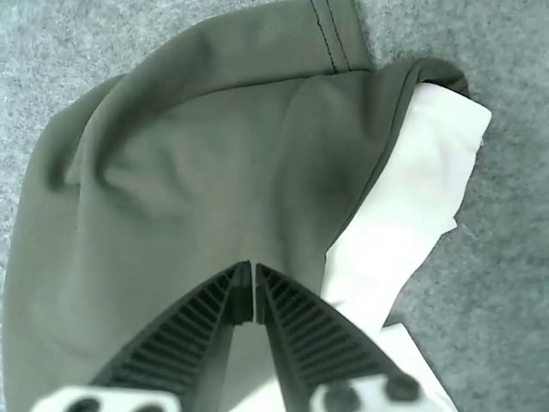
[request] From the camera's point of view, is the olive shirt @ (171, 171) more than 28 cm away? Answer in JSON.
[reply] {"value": false}
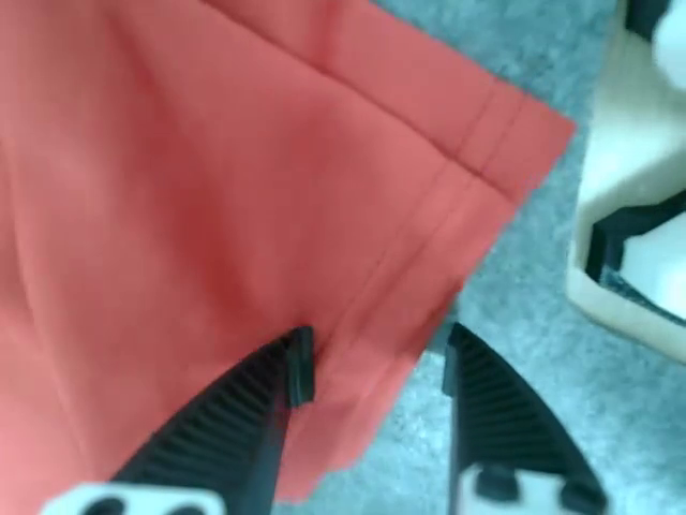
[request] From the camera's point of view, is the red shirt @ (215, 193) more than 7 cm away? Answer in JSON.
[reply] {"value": true}
